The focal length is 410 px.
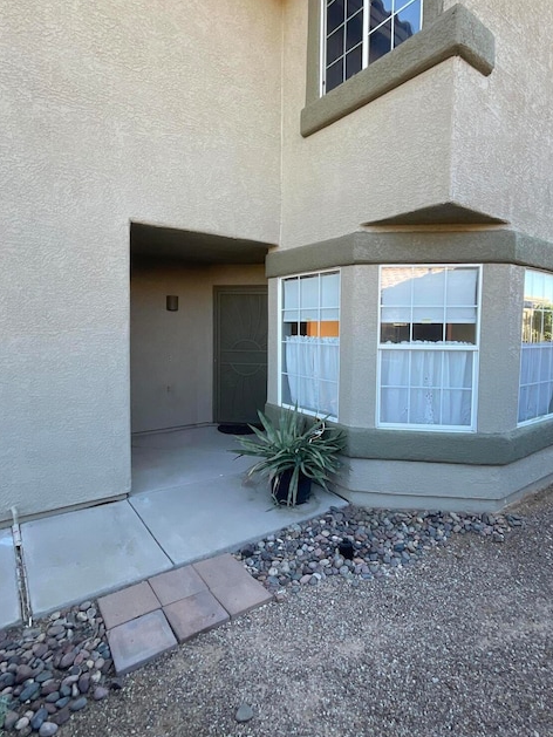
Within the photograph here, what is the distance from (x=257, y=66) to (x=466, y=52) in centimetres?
317

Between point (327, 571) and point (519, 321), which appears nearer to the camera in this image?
point (327, 571)

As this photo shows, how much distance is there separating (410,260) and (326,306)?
4.23 feet

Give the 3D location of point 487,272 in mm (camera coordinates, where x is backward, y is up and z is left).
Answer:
(-4633, 1138, -2486)

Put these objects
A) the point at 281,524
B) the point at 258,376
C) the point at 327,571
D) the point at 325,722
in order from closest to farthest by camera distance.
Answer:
the point at 325,722 < the point at 327,571 < the point at 281,524 < the point at 258,376

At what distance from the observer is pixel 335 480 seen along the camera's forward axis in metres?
5.45

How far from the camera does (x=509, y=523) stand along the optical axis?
188 inches

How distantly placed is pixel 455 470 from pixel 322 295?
2.79 metres

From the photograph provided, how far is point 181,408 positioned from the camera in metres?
8.64

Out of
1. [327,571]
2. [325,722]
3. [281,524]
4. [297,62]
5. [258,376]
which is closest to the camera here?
[325,722]

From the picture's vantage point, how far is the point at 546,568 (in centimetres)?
397

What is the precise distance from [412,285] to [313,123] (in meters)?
2.66

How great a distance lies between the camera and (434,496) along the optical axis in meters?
5.04

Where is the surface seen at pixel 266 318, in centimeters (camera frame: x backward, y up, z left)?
(-835, 105, 17)

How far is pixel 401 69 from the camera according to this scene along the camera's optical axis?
167 inches

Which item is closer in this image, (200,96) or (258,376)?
(200,96)

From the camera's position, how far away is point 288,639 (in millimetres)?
3185

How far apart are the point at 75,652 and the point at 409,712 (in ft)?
7.44

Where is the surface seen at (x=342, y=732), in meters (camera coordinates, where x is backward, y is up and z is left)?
(-2.48, -2.08, -0.39)

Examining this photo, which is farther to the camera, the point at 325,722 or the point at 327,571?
the point at 327,571

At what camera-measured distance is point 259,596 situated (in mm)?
3602

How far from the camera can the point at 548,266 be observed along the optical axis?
5118 millimetres

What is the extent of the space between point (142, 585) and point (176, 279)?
19.7ft
